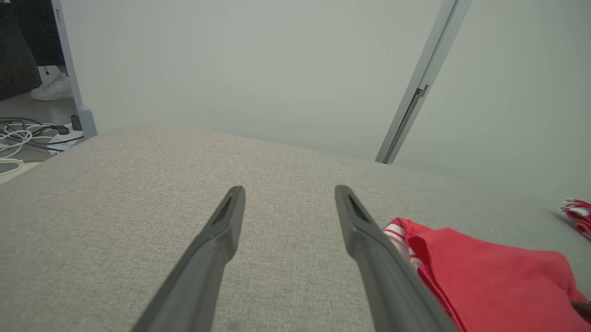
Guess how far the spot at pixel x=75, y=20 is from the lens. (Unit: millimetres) 568 millimetres
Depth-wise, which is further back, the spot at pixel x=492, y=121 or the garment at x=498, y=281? The spot at pixel x=492, y=121
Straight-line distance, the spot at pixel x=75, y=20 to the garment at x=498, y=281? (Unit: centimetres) 100.9 centimetres
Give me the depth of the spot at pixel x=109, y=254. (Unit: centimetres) 18.1 centimetres
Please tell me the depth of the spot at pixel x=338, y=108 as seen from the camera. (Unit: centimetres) 68.5 centimetres
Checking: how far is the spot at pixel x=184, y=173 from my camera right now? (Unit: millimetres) 290 millimetres
